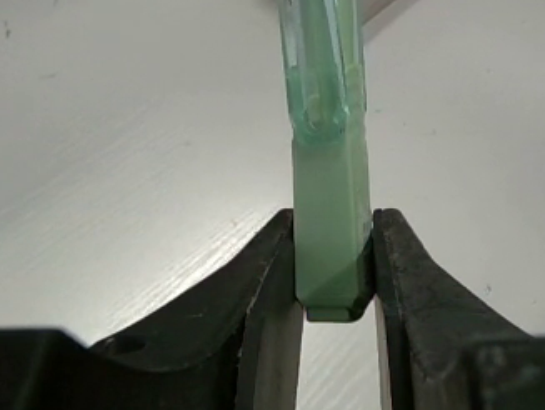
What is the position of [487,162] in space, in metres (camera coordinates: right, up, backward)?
(0.157, 0.031, -0.459)

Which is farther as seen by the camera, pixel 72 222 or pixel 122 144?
pixel 122 144

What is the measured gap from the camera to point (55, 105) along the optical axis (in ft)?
1.457

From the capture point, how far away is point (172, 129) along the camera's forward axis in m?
0.444

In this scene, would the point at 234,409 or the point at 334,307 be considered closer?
the point at 234,409

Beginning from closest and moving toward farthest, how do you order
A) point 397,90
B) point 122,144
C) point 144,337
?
point 144,337 → point 122,144 → point 397,90

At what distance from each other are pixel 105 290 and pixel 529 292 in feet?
0.838

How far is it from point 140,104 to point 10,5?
0.429 feet

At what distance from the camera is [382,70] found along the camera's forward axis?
498mm

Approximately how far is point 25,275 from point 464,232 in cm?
26.4

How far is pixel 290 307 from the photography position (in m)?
0.132

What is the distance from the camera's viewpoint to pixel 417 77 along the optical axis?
0.499m

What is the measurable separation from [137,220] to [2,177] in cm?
8.4

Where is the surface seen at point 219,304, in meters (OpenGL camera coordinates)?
(-0.007, -0.013, -0.093)

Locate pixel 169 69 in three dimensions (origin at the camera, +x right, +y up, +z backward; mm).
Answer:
(-72, 97, -473)

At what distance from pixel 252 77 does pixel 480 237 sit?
0.653 feet

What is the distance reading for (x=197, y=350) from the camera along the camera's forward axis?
0.242ft

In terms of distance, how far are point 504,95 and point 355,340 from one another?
0.246 metres

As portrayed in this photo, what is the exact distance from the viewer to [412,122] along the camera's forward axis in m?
0.471

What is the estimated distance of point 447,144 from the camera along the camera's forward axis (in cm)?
46.4

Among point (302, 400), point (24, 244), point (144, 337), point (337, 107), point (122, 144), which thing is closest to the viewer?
point (144, 337)

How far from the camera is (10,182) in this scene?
0.410 m

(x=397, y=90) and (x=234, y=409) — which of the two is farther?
(x=397, y=90)
